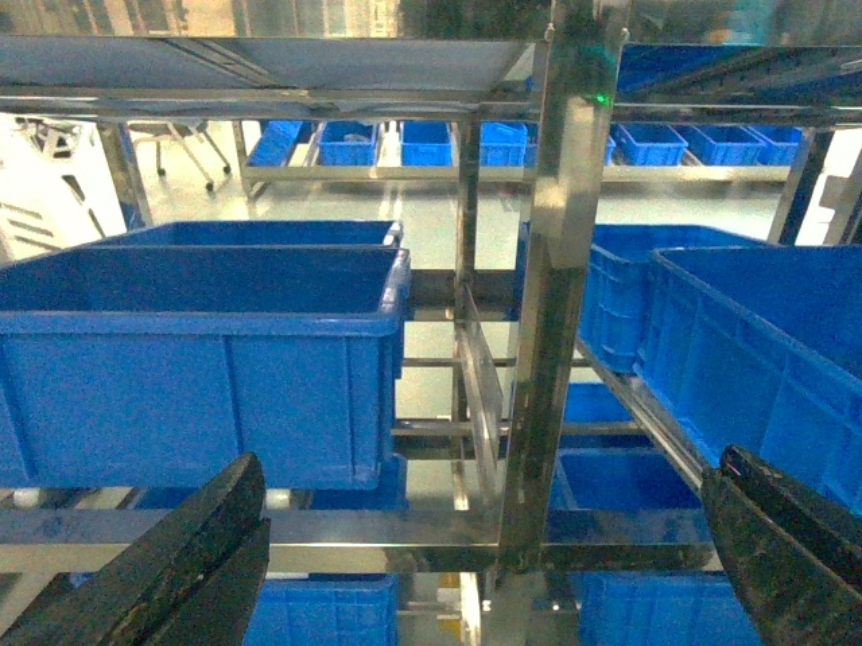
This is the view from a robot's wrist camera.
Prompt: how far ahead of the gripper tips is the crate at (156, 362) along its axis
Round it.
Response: 0.30 metres

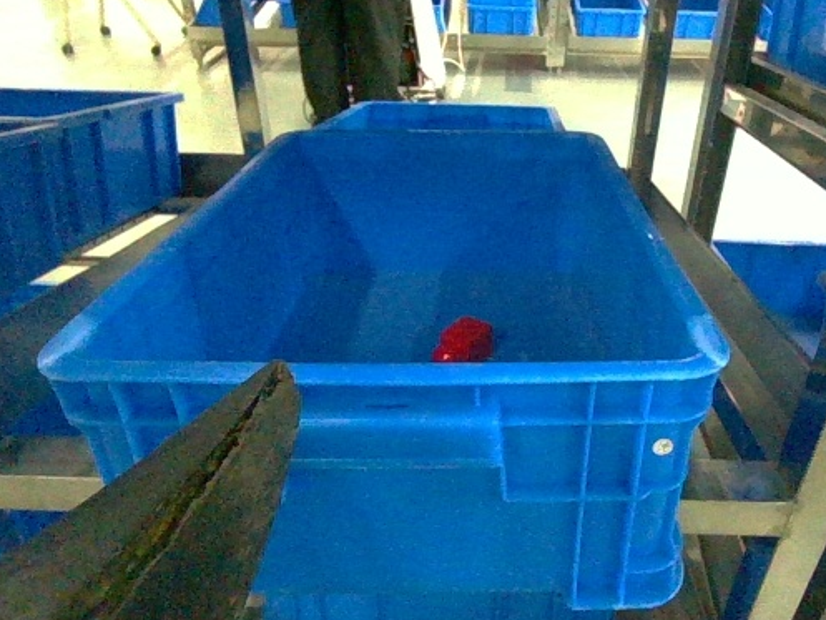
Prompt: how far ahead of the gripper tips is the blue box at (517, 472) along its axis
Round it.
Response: 0.15 metres

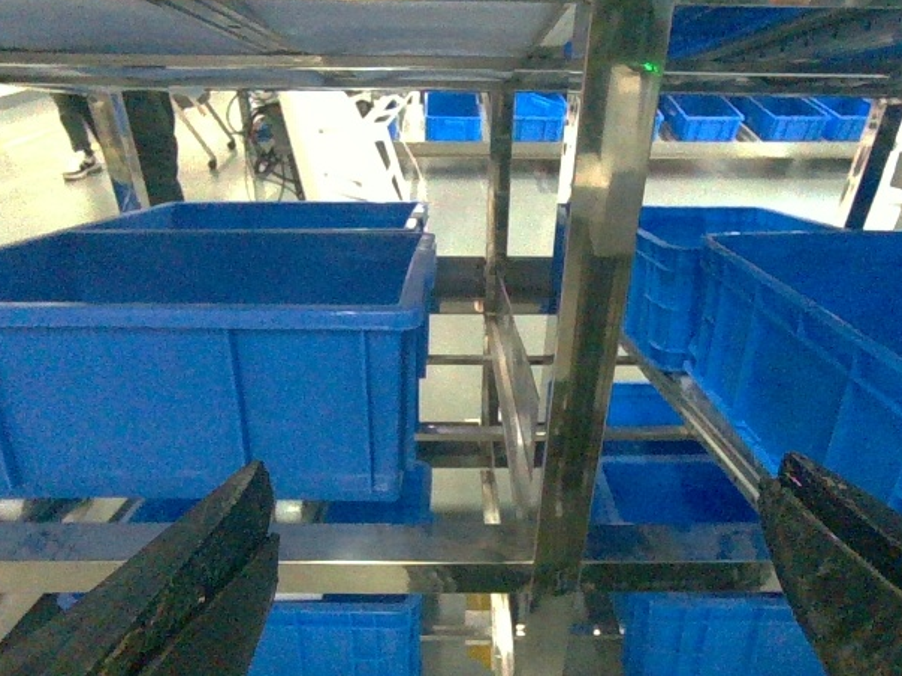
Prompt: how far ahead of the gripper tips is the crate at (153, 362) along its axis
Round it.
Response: 0.30 metres

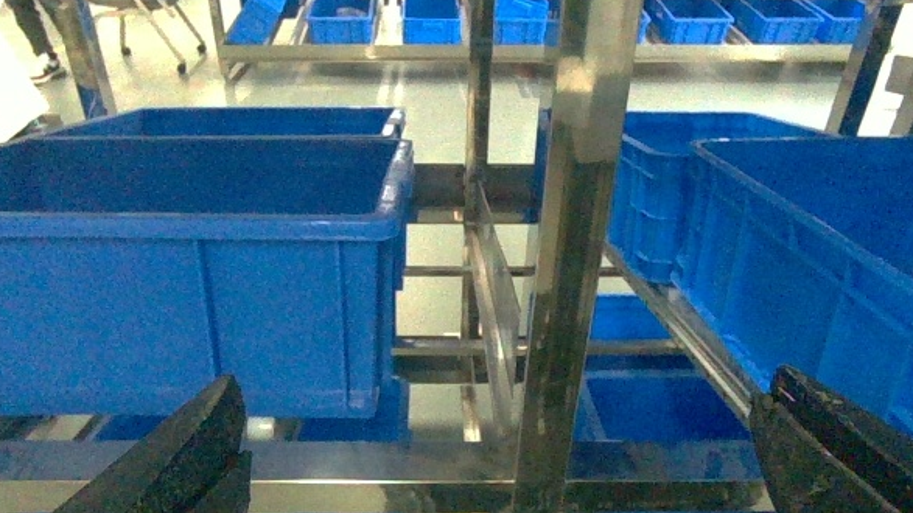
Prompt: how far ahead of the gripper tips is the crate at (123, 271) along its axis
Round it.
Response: 0.30 metres

